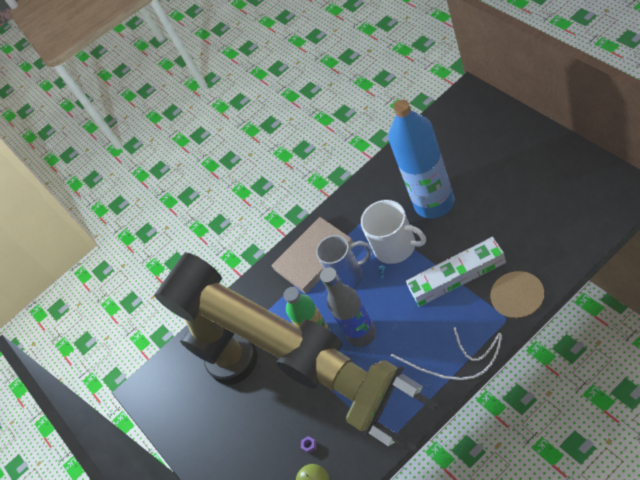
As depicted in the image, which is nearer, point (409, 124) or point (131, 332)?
point (409, 124)

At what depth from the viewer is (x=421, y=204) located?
188.0cm

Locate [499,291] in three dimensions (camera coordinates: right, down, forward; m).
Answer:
(0.350, 0.100, 1.764)

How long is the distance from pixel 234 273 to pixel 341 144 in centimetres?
55.9

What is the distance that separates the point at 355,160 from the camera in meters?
2.91

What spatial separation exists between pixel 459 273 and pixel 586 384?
2.314 ft

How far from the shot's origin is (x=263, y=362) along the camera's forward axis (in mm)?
1843

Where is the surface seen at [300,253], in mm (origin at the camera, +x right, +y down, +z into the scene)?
(-42, 29, 1938)

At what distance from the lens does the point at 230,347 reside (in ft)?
5.85

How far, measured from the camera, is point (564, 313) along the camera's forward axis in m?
2.40

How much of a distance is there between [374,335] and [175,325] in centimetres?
112.1

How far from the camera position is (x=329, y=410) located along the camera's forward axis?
5.706 ft

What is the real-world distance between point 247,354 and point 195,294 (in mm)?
346

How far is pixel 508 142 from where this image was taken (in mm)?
1963

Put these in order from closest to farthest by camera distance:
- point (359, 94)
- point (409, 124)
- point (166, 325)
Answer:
point (409, 124)
point (166, 325)
point (359, 94)

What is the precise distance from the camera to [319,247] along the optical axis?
5.988ft

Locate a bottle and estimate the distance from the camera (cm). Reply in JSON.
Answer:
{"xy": [348, 310], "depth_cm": 168.1}

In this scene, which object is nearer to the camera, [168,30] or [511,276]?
[511,276]
